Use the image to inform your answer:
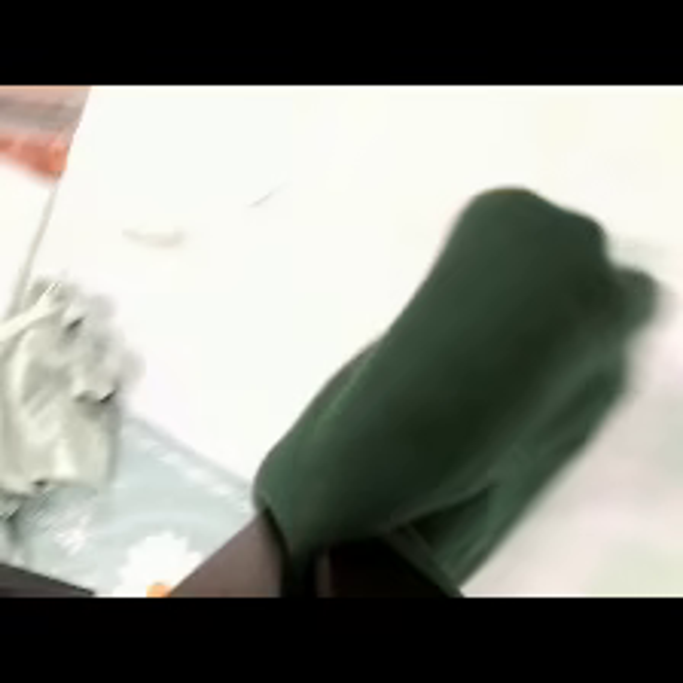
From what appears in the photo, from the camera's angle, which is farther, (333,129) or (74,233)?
(74,233)

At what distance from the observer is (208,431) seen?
23.43 inches

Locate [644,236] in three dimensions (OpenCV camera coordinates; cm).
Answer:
(19.4, -8.0, 39.0)

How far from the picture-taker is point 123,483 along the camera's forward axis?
0.65m

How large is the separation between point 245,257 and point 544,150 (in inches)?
9.88

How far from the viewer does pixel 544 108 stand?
435 millimetres

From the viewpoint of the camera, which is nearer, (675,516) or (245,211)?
(675,516)

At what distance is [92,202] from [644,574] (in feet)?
2.01

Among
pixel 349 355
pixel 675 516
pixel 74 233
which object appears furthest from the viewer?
pixel 74 233

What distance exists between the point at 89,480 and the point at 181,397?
0.447 feet

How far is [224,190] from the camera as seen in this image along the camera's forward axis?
60.8cm

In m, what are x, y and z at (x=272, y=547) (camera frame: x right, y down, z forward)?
(-0.005, 0.038, 0.156)

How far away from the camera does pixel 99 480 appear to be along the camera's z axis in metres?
0.67

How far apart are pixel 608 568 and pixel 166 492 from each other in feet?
1.21

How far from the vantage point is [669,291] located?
38.0cm

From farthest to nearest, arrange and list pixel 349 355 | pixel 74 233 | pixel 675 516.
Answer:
pixel 74 233 → pixel 349 355 → pixel 675 516

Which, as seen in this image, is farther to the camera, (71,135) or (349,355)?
(71,135)

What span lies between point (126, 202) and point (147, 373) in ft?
0.59

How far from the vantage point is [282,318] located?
553mm

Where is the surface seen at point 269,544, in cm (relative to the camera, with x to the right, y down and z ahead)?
(-0.6, 3.7, 15.7)

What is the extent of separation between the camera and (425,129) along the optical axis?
48.8 centimetres

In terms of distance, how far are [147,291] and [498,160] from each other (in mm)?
349

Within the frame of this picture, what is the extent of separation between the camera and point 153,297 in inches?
25.81
